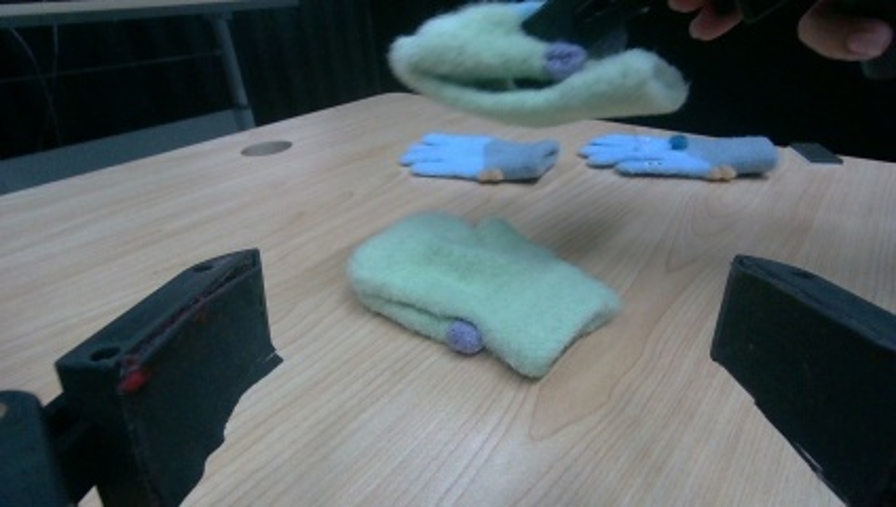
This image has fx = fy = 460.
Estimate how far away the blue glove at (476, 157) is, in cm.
39.4
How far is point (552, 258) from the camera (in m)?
0.218
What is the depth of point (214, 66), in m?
1.576
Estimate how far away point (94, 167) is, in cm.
138.5
